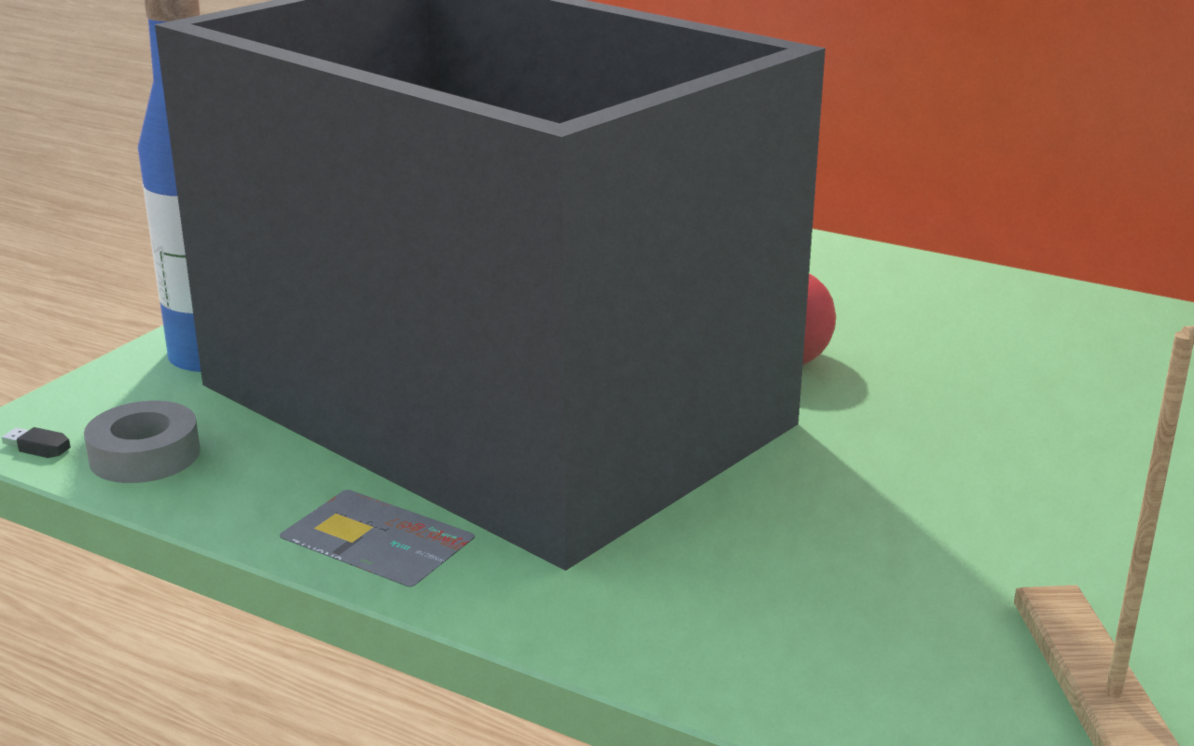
> Pixel (433, 88) vs the card @ (378, 537), which is nearer the lens?
the card @ (378, 537)
> Pixel (381, 387) vs pixel (816, 256), which is nearer the lens?
pixel (381, 387)
> Pixel (441, 597) vs the plug @ (37, 441), which is nearer the lens?
pixel (441, 597)
> Pixel (441, 723) vs pixel (403, 466), which is nearer the lens?
pixel (403, 466)
> depth from camera for pixel (331, 379)
Give it in millimeters.
802 millimetres
> How much is the distance from the card @ (378, 537) to the plug @ (37, 441)? Give it in millimeters.
216 millimetres
